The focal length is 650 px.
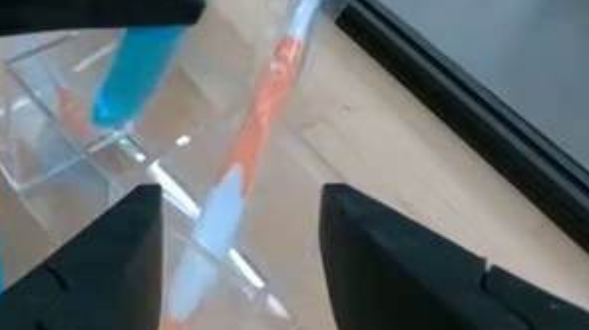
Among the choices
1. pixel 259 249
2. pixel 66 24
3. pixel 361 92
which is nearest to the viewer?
pixel 66 24

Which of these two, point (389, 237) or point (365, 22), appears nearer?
point (389, 237)

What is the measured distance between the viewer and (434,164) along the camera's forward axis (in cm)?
35.8

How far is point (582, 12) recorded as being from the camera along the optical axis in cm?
220.7

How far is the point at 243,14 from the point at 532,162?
184 mm

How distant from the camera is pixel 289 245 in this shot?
301 mm

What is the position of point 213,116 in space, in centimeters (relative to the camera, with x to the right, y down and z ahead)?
(-4.4, -2.6, 34.2)

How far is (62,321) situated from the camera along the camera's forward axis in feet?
0.20

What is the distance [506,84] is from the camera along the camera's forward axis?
73.46 inches

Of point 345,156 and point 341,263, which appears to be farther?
point 345,156

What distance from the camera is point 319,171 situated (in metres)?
0.34

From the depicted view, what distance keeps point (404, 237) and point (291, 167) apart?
9.60 inches

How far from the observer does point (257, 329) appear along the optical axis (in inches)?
10.64

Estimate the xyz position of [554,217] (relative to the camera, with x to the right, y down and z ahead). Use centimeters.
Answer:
(12.5, 2.4, 34.8)

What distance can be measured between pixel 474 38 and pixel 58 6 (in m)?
1.92

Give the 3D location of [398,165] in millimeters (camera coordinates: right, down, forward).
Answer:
(52, 0, 351)

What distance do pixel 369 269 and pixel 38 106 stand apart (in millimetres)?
269

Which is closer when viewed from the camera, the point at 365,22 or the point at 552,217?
the point at 552,217

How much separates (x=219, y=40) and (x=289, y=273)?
15.9 centimetres

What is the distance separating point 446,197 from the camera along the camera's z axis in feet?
1.13

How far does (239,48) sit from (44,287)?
1.073 feet

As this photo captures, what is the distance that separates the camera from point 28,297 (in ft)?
0.21

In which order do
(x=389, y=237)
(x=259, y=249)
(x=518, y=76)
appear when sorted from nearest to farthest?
(x=389, y=237) < (x=259, y=249) < (x=518, y=76)
